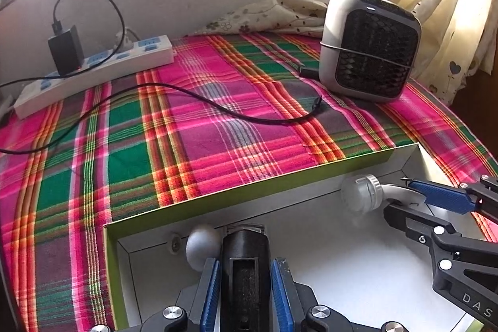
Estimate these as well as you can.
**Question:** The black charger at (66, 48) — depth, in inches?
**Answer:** About 8.3 inches.

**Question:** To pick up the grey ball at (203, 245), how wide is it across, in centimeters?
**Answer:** About 1.8 centimeters.

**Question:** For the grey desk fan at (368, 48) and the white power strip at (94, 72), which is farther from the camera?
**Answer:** The white power strip.

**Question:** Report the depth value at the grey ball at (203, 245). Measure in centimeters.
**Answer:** About 12.1 centimeters.

